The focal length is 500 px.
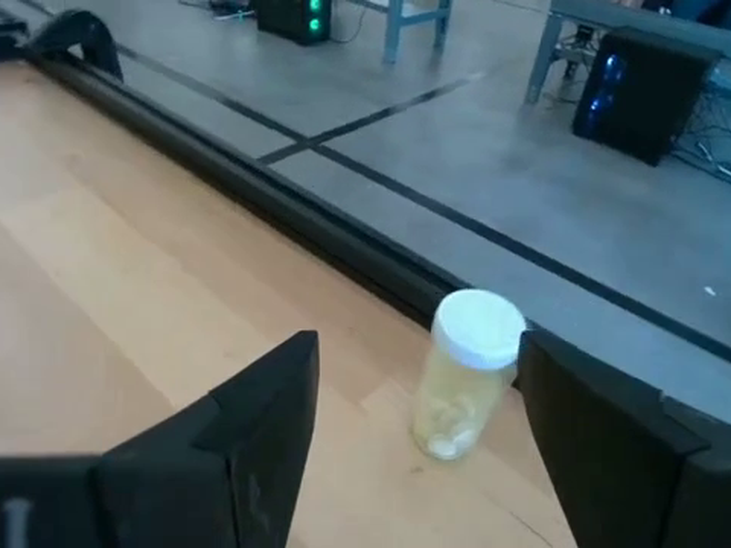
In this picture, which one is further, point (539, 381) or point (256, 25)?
point (256, 25)

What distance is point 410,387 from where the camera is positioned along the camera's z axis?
0.656ft

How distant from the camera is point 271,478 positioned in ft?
0.242

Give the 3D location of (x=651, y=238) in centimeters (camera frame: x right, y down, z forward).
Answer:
(106.7, -13.5, 179.8)

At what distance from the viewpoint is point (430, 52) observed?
3.188 metres

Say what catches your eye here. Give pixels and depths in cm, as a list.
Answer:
- white cap (480, 326): 14.4 cm

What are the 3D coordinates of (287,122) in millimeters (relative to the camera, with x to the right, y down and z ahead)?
(-353, -686, 2229)

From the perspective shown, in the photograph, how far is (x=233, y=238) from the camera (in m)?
0.265

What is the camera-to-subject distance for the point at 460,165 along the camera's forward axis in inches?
81.89

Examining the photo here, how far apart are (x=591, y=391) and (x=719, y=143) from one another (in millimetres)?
3070

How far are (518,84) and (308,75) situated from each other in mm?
1252

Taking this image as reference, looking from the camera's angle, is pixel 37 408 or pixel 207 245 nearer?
pixel 37 408

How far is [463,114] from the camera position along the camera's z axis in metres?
2.493

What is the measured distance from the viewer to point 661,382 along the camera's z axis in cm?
127.5

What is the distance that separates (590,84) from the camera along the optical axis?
243.2cm

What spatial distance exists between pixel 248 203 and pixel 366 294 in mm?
96

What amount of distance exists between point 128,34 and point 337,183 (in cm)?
209.3

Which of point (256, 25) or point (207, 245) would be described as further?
point (256, 25)
